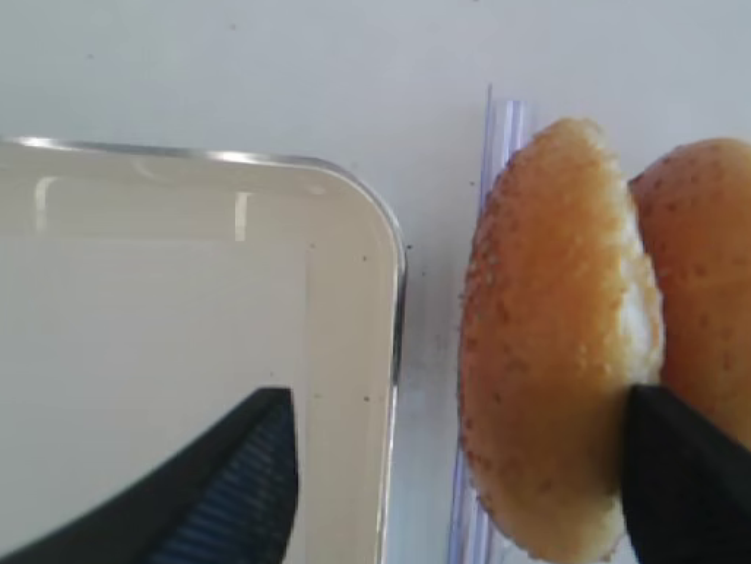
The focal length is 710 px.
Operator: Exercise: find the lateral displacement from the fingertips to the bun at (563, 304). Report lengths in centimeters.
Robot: right: 1.7 cm
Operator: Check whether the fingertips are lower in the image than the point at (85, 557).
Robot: no
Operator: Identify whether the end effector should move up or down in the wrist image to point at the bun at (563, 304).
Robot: up
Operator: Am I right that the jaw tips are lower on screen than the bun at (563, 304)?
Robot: yes
